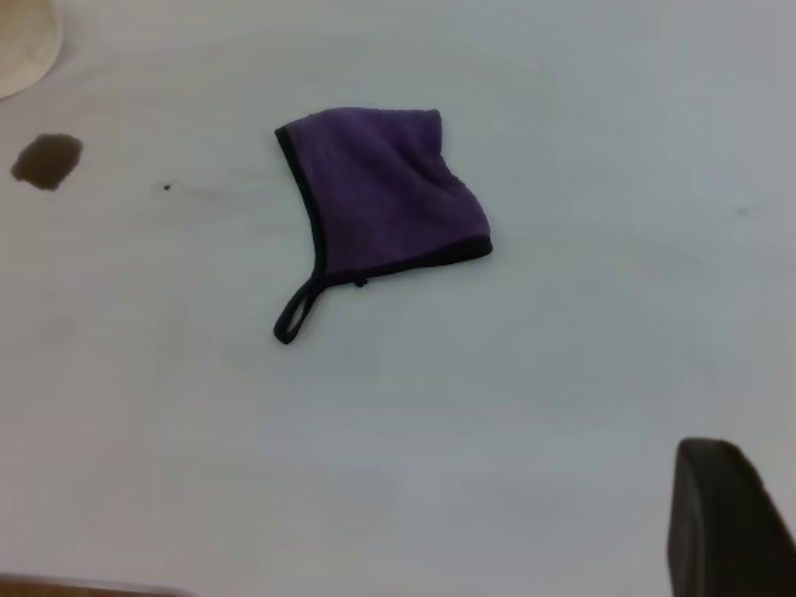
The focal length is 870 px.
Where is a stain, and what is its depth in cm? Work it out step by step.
Position in the image: (46, 162)
Opposite edges: (28, 183), (68, 134)
Apparent size = √((68 − 28)² + (183 − 134)²) = 63 px
Physical size ≈ 4.2 cm
Distance = focal length × physical size / apparent size = 870 × 4.2 / 63 = 58.0 cm
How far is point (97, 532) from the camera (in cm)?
45.6
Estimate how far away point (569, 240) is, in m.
0.55
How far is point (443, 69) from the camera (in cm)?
62.3
